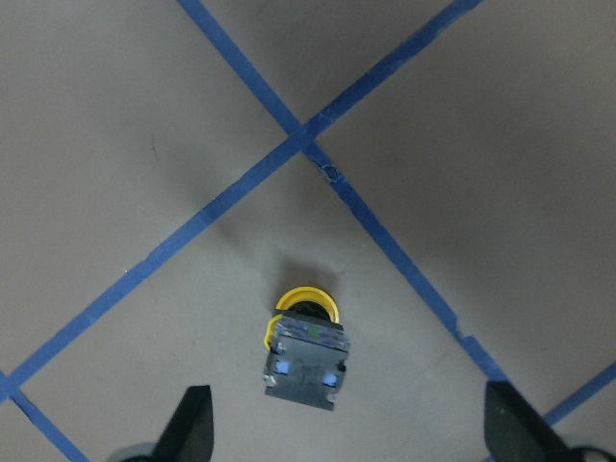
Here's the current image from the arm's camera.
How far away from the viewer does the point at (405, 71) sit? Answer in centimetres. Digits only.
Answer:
25.4
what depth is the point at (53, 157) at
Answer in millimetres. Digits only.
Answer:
257
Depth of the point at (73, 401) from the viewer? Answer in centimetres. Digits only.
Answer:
27.9
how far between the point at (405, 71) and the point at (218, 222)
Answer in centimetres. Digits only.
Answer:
13.9
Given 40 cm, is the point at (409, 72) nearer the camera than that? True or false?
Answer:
true
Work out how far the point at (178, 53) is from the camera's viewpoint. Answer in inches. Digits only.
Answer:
9.9
